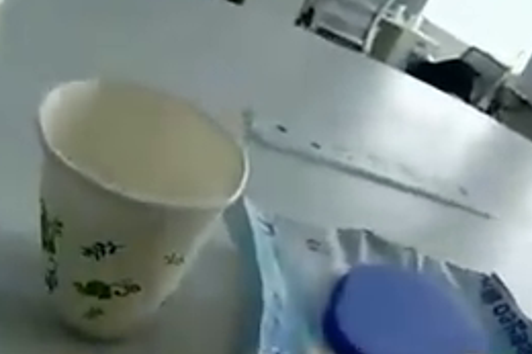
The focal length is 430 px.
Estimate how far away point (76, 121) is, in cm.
14.3
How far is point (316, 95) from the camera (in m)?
0.523
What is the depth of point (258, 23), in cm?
75.1
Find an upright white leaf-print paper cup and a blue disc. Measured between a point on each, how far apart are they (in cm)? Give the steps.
Upright white leaf-print paper cup: at (136, 201), depth: about 10.9 cm
Blue disc: at (391, 330), depth: about 20.6 cm
Offset in the image plane: about 12.0 cm
Depth offset = 20.6 - 10.9 = 9.7 cm
Straight-line distance = sqrt(offset in the image plane^2 + depth offset^2) = sqrt(12.0^2 + 9.7^2) = 15.4 cm
